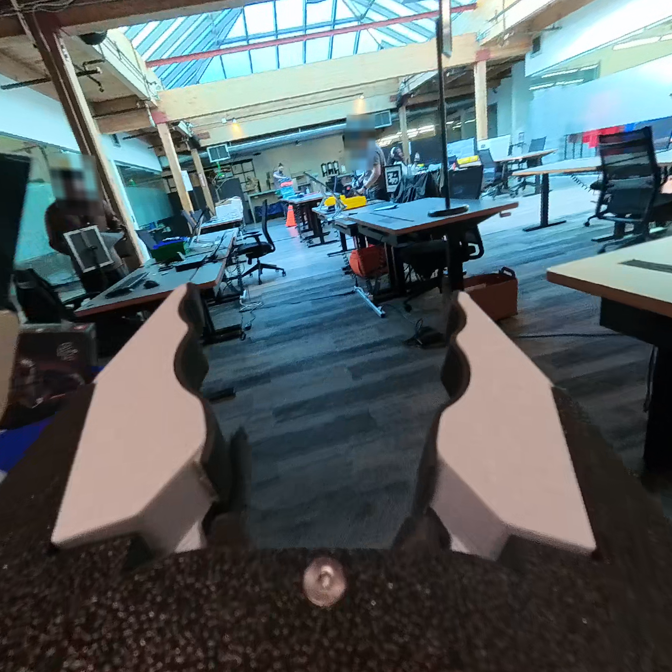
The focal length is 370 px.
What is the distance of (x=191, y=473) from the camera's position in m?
0.07

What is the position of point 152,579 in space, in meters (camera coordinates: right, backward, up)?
(-0.025, -0.050, -0.033)

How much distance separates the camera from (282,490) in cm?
156.2

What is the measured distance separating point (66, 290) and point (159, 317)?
211.24 inches

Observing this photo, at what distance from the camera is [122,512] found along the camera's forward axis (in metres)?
0.06

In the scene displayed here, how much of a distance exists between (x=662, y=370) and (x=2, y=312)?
1656mm

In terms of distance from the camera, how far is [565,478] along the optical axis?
0.07m

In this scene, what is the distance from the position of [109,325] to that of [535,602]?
264.2 cm

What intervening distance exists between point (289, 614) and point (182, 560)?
0.65 inches

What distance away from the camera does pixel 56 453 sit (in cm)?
6.9

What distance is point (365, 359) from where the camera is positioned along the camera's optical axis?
2.47 m

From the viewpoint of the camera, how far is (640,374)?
1.85 metres

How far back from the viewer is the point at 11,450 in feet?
2.21

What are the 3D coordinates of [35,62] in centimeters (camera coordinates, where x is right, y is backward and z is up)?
(-389.3, -445.3, 354.8)

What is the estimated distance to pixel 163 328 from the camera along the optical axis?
0.339 feet

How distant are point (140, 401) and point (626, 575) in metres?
0.09

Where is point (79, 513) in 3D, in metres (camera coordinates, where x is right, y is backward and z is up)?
(-0.043, -0.060, -0.029)
